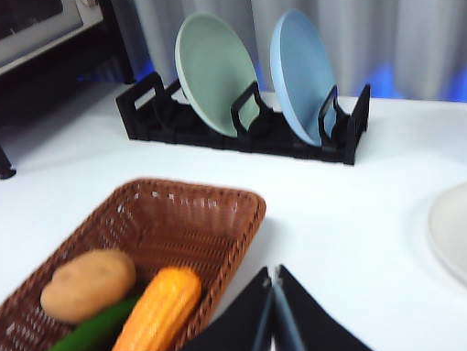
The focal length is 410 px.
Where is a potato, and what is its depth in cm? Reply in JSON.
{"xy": [88, 284], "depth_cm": 38.7}
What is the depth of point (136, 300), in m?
0.412
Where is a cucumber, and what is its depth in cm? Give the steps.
Pixel: (86, 337)
Edge pixels: (80, 325), (99, 350)
Apparent span = sqrt((99 - 80)^2 + (350 - 325)^2) = 31 px
Actual span: about 2.9 cm
Depth = focal length * actual span / apparent span = 410 * 2.9 / 31 = 38.4 cm
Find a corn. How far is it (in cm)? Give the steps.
Pixel: (157, 311)
Edge pixels: (136, 302), (179, 329)
Apparent span = sqrt((179 - 136)^2 + (329 - 302)^2) = 51 px
Actual span: about 4.7 cm
Depth = focal length * actual span / apparent span = 410 * 4.7 / 51 = 37.8 cm
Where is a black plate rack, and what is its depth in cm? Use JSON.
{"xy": [255, 139], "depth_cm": 67.3}
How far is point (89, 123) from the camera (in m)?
0.815
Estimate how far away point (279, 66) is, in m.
0.547
